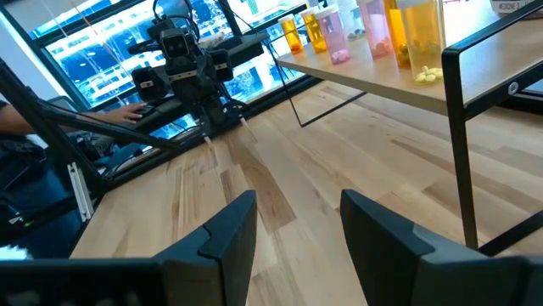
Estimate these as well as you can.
the white cap at pixel (323, 14) offset from fingertips - right: 4.2 cm, up: 9.4 cm, forward: 25.2 cm
